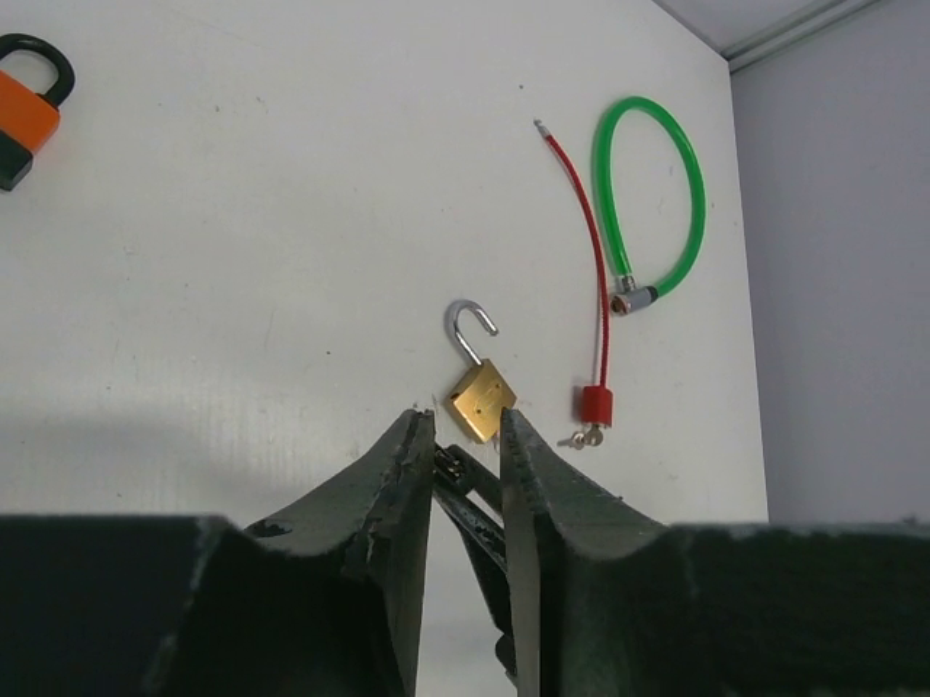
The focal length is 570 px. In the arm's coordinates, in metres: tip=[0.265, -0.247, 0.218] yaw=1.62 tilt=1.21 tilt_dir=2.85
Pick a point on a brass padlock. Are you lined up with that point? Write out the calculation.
Brass padlock: pixel (483, 392)
Spot straight below the gripper: (219, 444)
Offset right in the image ≈ 0.166 m
Offset up in the image ≈ 0.041 m
Image right, in the arm's axes = (cos(yaw), sin(yaw)) = (cos(1.62), sin(1.62)) = (-0.049, 0.999)
Image up, in the arm's axes = (-sin(yaw), cos(yaw)) = (-0.999, -0.049)
Move = offset right × image right + offset up × image up = 0.166 × (-0.049, 0.999) + 0.041 × (-0.999, -0.049) = (-0.049, 0.164) m
Target = tip + move = (0.265, -0.247) + (-0.049, 0.164) = (0.216, -0.083) m
Distance to move = √((-0.049)² + 0.164²) = 0.171 m
Lined up (within 0.02 m)? 0.171 ≥ 0.02, so no
